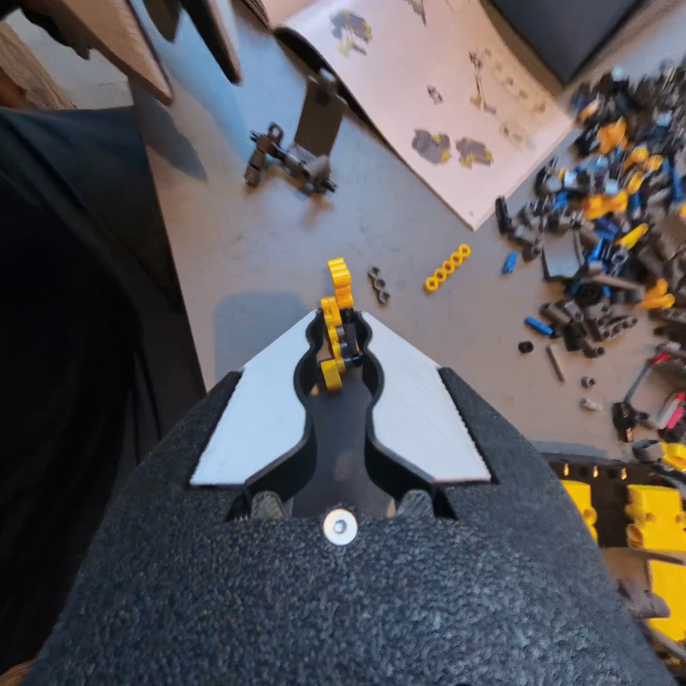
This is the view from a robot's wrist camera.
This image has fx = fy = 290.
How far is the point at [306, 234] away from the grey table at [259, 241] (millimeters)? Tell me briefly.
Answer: That's roughly 27 millimeters.
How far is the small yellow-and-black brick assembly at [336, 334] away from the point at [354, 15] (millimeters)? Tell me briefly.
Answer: That's roughly 203 millimeters.
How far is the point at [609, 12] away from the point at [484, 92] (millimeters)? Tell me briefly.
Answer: That's roughly 75 millimeters.
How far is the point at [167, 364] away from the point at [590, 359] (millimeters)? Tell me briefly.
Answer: That's roughly 310 millimeters.
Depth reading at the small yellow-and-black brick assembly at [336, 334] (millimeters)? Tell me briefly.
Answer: It's 146 millimeters away.
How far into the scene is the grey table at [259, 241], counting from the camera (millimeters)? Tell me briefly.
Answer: I'd estimate 164 millimeters.
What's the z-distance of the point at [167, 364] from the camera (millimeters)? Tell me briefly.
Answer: It's 239 millimeters away.
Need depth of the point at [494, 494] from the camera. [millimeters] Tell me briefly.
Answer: Close to 61 millimeters.
